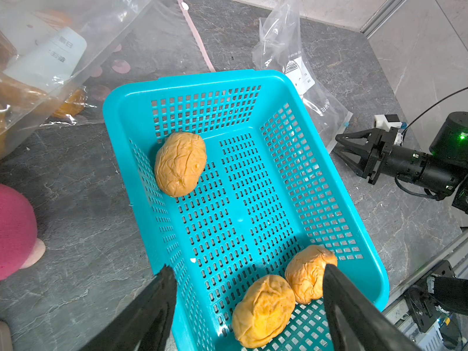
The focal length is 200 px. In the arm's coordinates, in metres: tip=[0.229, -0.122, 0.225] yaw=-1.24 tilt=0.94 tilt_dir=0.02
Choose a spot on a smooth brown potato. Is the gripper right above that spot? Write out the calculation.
Smooth brown potato: pixel (265, 309)
Going straight down, the gripper lands at: (192, 265)
Offset right in the picture: about 0.083 m
Offset up in the picture: about -0.044 m
Picture right, in the arm's axes = (cos(yaw), sin(yaw)) = (cos(-1.24), sin(-1.24)) = (0.325, -0.946)
Picture up, in the arm's axes = (-sin(yaw), cos(yaw)) = (0.946, 0.325)
Move = offset right * picture right + offset up * picture up = 0.083 * (0.325, -0.946) + (-0.044) * (0.946, 0.325) = (-0.015, -0.093) m
Target = tip + move = (0.229, -0.122) + (-0.015, -0.093) = (0.214, -0.215) m
Length of the move = sqrt((-0.015)^2 + (-0.093)^2) = 0.094 m
Lined up (within 0.02 m)? 0.094 >= 0.02, so no
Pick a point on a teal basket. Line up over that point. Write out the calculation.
Teal basket: pixel (269, 202)
Going straight down, the gripper lands at: (192, 265)
Offset right in the picture: about 0.125 m
Offset up in the picture: about 0.096 m
Picture right, in the arm's axes = (cos(yaw), sin(yaw)) = (cos(-1.24), sin(-1.24)) = (0.325, -0.946)
Picture up, in the arm's axes = (-sin(yaw), cos(yaw)) = (0.946, 0.325)
Move = offset right * picture right + offset up * picture up = 0.125 * (0.325, -0.946) + 0.096 * (0.946, 0.325) = (0.131, -0.087) m
Target = tip + move = (0.229, -0.122) + (0.131, -0.087) = (0.360, -0.209) m
Length of the move = sqrt(0.131^2 + (-0.087)^2) = 0.157 m
Lined up already (within 0.02 m)? 0.157 >= 0.02, so no
